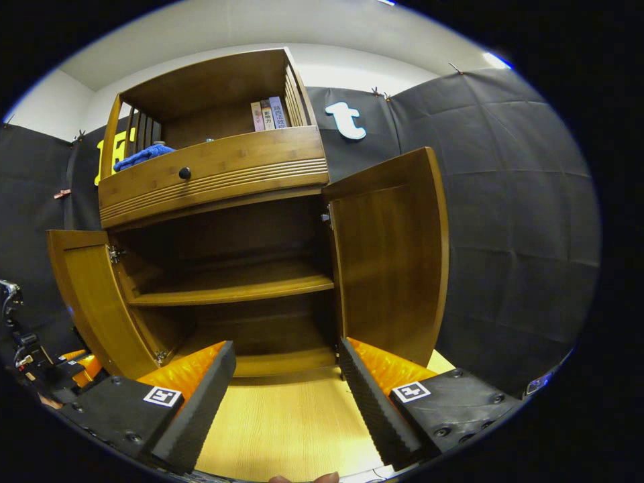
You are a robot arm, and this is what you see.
Point to the drawer.
Answer:
x=214, y=175
Can you see a blue cloth? (yes/no)
Answer:
yes
Depth reading at the point at x=245, y=402?
Answer:
approximately 16.4 in
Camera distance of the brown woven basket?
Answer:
This photo doesn't show any brown woven basket.
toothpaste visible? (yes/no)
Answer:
no
Compute the norm of the vector from the point at x=101, y=227 to the point at x=359, y=125.
Answer:
approximately 46.8 in
